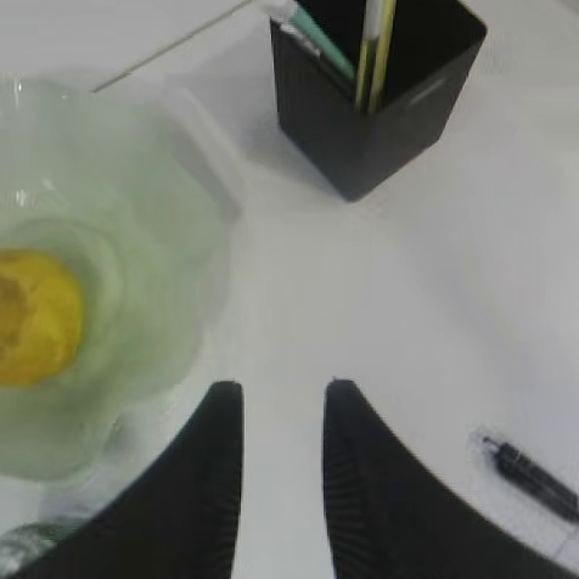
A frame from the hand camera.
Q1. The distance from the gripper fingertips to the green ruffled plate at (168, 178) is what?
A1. Approximately 22.7 centimeters.

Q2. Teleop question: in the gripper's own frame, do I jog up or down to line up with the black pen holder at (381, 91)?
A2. Up.

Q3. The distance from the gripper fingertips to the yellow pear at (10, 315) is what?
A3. Approximately 20.7 centimeters.

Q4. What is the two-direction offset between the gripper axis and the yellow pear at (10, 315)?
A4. Left 12.7 centimeters; down 5.1 centimeters.

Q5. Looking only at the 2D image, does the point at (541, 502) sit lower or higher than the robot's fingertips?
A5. Lower.

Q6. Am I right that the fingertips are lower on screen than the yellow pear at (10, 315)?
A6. Yes.

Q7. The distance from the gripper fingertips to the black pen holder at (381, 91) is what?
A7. Approximately 25.1 centimeters.

